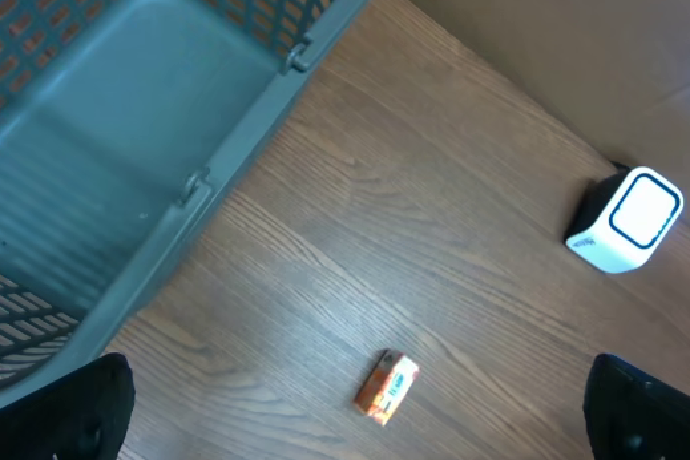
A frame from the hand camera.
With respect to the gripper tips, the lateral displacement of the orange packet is four centimetres to the right.
